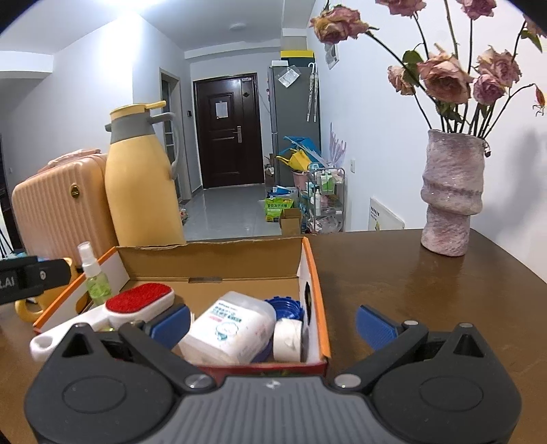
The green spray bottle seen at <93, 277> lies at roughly 253 mm from the camera.
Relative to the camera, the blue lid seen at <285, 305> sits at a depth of 302 mm.
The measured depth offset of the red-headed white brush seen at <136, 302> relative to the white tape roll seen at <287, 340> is 38 mm.
